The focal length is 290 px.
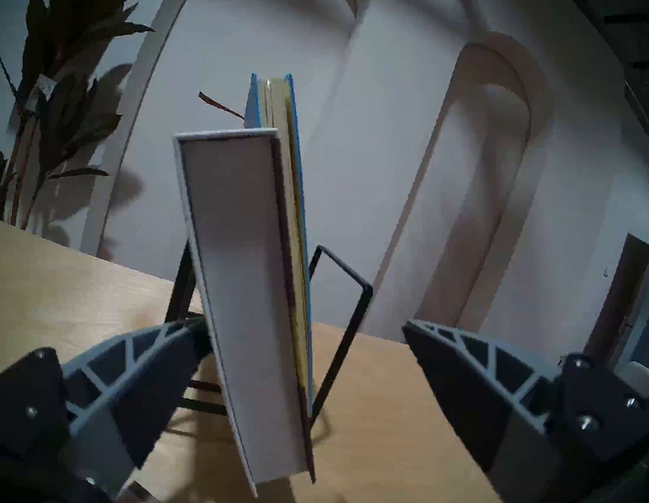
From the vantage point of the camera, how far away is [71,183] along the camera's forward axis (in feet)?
3.144

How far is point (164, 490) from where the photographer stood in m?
0.135

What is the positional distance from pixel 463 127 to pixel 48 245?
1.831 m

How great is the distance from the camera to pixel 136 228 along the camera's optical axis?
1238 millimetres

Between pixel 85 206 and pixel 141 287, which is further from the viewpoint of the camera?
pixel 85 206

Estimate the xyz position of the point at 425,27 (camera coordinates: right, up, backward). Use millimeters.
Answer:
(481, 1041, -1173)

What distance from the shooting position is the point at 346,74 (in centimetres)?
114.4

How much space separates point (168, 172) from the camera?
4.002 feet

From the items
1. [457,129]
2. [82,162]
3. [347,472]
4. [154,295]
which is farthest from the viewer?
[457,129]

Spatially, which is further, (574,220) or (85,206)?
(574,220)

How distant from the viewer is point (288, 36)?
3.960 ft

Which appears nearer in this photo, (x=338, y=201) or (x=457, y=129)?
(x=338, y=201)

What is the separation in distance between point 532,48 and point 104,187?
2334 mm

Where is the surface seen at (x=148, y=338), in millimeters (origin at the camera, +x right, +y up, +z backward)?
(-54, -27, -81)

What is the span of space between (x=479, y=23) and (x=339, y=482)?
1.861m

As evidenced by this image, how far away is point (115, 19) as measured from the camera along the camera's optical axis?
840 mm

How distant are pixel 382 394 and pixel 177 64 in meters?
1.473

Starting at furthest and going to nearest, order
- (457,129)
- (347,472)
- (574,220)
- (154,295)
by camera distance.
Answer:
1. (574,220)
2. (457,129)
3. (154,295)
4. (347,472)

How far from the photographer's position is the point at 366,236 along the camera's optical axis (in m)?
1.334

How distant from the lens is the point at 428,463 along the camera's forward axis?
0.783 feet

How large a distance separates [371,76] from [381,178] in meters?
0.447

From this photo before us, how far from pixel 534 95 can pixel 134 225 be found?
237.9 centimetres

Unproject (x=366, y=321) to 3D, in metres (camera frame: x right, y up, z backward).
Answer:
(0.245, -0.407, -1.656)
